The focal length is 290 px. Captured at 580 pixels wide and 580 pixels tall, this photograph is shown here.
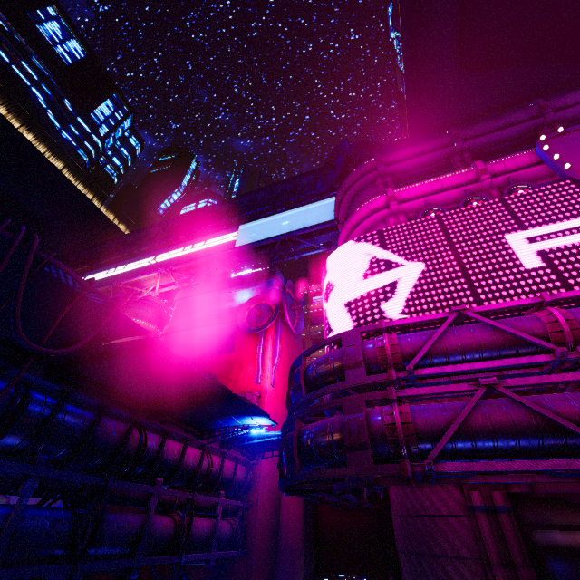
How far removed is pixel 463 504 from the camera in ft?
30.6

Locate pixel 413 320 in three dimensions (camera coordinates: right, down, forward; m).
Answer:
(4.39, 1.08, 10.28)

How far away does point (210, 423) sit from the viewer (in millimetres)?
13969

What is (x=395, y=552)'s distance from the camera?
1120 cm

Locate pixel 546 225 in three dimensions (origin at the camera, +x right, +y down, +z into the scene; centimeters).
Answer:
(1085, -274, 1225)

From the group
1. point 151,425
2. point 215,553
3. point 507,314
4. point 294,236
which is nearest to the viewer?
point 507,314

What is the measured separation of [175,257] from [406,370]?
32859 mm

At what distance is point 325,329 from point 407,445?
780 cm

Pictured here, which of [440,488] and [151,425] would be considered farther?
[151,425]

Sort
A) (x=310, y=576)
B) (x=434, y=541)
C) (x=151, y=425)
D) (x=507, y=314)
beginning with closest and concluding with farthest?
(x=434, y=541), (x=507, y=314), (x=151, y=425), (x=310, y=576)

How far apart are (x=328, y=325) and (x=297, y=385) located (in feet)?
13.2

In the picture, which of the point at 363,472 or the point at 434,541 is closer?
the point at 363,472

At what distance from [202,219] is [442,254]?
29500 millimetres

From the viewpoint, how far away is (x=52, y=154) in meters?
79.2

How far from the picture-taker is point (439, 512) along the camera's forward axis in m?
9.62

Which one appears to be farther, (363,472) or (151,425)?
(151,425)

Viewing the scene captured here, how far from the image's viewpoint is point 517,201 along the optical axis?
44.4 feet

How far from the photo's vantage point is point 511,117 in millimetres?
18766

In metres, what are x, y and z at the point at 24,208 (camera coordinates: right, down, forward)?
(-62.16, -19.02, 68.00)

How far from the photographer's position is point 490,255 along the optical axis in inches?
486

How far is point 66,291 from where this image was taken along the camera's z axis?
6.26 m

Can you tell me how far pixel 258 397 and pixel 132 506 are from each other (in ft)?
36.3

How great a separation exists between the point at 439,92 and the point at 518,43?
34.9ft
